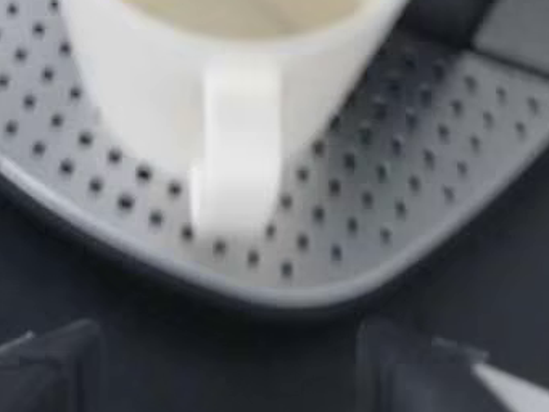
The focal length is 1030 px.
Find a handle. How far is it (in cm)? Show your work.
Pixel: (234, 153)
Endpoints: (203, 144), (283, 153)
Size in the image = √((283 - 203)² + (153 - 144)²) = 81 px
True size ≈ 1.5 cm
Depth = focal length · true size / size in the image = 1030 · 1.5 / 81 = 19.1 cm
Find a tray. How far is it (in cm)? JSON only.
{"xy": [388, 193], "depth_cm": 27.2}
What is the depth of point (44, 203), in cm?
26.5
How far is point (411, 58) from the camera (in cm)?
28.1
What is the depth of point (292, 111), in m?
0.227
